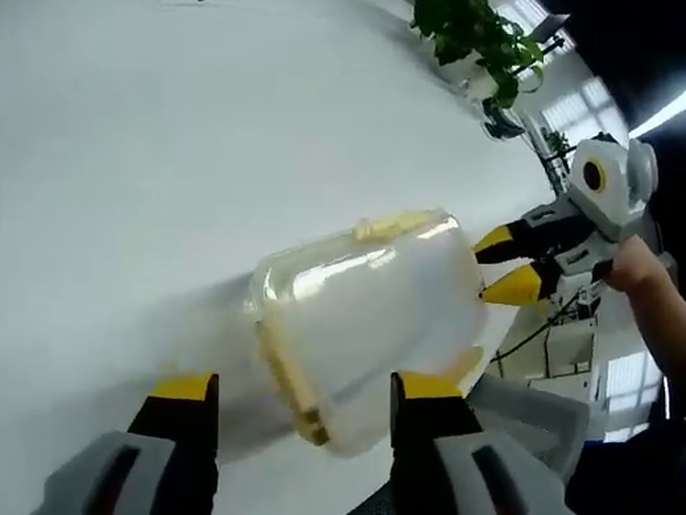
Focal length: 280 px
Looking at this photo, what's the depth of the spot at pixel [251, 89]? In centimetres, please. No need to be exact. about 22 cm
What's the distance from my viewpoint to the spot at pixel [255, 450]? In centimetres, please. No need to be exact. about 15 cm
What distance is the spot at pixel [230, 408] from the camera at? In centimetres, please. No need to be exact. about 15 cm
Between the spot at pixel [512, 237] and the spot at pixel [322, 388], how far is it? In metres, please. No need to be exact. about 0.21 m
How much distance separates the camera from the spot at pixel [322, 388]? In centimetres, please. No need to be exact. about 12 cm
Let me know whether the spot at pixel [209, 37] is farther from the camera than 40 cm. no
